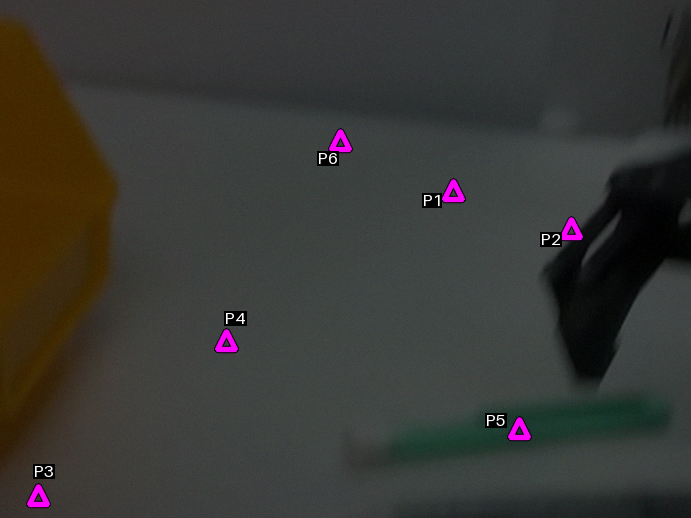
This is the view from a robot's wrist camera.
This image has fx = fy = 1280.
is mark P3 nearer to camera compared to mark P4 yes
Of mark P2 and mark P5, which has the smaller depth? mark P5
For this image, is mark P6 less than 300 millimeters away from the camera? no
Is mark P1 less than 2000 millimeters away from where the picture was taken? yes
